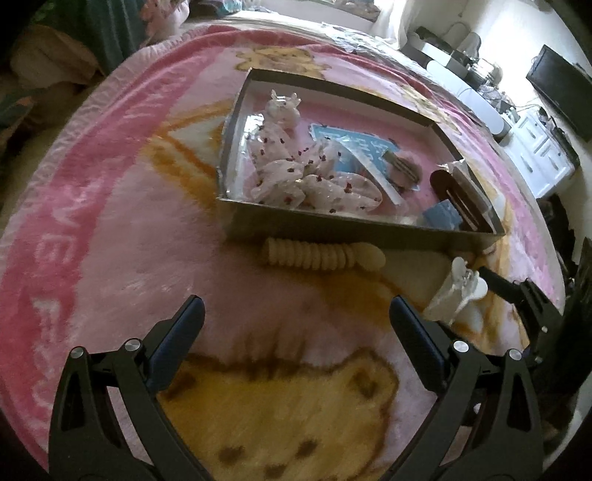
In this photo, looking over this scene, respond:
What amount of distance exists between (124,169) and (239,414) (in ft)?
0.68

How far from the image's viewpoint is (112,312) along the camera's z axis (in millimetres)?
99

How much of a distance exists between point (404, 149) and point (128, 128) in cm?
34.4

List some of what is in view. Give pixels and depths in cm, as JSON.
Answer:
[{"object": "grey box", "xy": [333, 226], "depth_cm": 13.2}, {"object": "cream scrunchie", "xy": [321, 256], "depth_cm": 14.2}]

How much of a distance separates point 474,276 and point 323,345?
133 millimetres

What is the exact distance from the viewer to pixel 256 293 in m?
0.13

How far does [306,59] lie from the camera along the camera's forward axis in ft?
1.28

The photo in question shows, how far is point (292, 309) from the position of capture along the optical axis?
0.13 metres

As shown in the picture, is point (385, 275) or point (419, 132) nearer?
point (385, 275)

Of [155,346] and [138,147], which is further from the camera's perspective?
[138,147]

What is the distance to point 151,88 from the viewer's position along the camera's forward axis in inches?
8.82

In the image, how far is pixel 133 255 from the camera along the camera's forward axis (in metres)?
0.12

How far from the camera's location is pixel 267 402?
0.320 ft

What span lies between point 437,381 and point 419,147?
325 mm

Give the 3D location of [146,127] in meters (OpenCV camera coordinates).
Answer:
(-0.160, -0.116, 0.187)

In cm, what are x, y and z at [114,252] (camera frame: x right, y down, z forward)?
(-12.3, 1.1, 11.8)

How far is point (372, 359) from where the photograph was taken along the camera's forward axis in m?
0.12
